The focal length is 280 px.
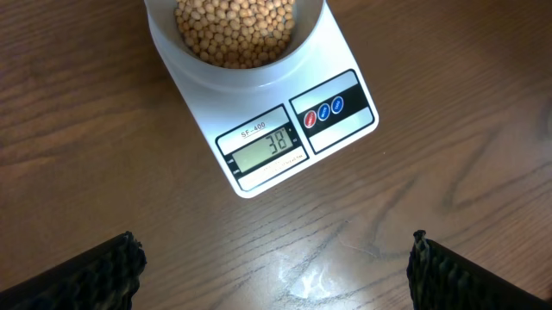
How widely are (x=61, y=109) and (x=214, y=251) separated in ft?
0.602

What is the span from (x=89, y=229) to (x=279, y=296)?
0.599 ft

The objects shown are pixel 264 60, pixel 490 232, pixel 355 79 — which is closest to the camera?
pixel 264 60

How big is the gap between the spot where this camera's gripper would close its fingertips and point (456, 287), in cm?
5.3

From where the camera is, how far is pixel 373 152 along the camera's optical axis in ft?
0.921

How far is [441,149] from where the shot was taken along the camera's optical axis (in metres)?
0.291

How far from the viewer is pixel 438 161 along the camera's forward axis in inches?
11.44

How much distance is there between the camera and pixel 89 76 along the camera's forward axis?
244mm

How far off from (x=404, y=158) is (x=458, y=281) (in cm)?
22.9

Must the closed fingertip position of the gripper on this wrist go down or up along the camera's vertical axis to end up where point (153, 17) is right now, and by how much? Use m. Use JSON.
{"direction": "up", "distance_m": 0.120}

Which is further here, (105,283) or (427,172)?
(427,172)

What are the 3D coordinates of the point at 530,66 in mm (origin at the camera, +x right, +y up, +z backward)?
(279, 98, -307)

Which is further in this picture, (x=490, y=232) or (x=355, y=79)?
(x=490, y=232)

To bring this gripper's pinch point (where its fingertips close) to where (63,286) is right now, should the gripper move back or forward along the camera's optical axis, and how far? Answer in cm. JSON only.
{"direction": "back", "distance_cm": 3.2}

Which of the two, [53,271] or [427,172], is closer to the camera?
[53,271]

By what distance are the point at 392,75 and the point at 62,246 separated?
13.62 inches

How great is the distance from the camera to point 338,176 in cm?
27.5

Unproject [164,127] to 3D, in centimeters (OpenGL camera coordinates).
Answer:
(-10.3, 2.5, -25.3)

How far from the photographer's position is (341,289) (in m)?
0.276

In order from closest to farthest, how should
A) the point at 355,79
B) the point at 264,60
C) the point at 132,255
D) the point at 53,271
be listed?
the point at 53,271, the point at 132,255, the point at 264,60, the point at 355,79

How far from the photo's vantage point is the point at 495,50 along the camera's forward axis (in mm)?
301

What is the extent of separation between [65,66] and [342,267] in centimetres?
31.5

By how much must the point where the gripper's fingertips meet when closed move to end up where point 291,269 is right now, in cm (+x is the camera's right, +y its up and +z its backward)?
(1.4, -7.6, -17.4)

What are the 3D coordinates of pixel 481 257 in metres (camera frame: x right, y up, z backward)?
(0.218, -0.109, -0.297)

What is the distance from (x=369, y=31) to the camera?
0.281 metres

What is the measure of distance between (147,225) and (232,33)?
18.1 centimetres

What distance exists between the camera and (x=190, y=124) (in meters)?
0.256
